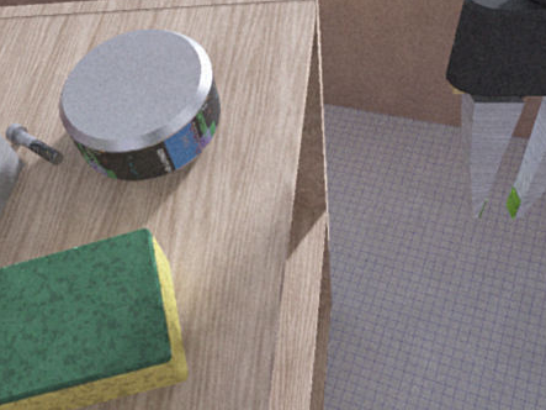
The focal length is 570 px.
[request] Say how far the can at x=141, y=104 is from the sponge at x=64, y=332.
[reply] 4.8 in.
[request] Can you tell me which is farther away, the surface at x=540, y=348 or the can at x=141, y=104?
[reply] The surface at x=540, y=348.
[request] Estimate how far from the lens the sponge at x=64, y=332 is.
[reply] 8.9 in.
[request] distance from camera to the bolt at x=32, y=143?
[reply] 12.6 in.
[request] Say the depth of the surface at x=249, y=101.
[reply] 12.9 in.
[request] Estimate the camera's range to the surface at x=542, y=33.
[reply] 14.7 in.
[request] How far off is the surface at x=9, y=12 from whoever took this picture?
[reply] 15.8 in.
